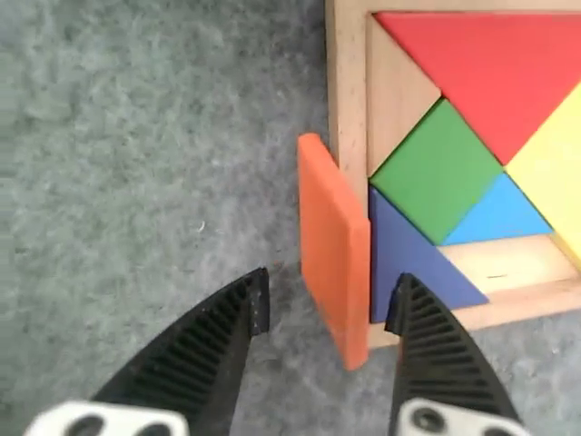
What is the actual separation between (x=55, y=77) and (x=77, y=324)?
7.2 centimetres

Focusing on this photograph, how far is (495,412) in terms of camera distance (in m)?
0.077

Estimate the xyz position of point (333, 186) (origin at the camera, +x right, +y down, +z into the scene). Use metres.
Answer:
(0.009, -0.009, 0.112)

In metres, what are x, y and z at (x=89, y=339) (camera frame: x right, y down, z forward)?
(-0.065, 0.037, 0.127)

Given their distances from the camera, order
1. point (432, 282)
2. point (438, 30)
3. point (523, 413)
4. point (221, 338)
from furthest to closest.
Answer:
point (523, 413)
point (432, 282)
point (438, 30)
point (221, 338)

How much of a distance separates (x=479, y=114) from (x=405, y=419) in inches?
3.99

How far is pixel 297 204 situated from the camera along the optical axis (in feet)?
0.444

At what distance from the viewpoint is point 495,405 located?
7.9 cm

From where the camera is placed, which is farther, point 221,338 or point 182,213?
point 182,213

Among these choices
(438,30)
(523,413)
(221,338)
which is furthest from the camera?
(523,413)

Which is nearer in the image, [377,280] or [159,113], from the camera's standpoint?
[159,113]

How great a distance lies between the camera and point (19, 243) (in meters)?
0.116

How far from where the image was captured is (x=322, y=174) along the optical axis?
0.115 meters

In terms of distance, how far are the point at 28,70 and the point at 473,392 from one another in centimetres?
13.1

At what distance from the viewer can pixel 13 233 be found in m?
0.115

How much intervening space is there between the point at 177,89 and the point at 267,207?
0.044 metres

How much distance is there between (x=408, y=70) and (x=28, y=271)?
0.128 meters

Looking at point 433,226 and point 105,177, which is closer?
point 105,177

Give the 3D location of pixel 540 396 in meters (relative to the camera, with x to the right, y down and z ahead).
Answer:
(0.109, 0.080, 0.185)

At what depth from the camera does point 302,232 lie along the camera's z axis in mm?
134

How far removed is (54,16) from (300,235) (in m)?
0.092

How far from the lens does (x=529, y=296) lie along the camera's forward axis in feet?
0.538

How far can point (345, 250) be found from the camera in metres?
0.107
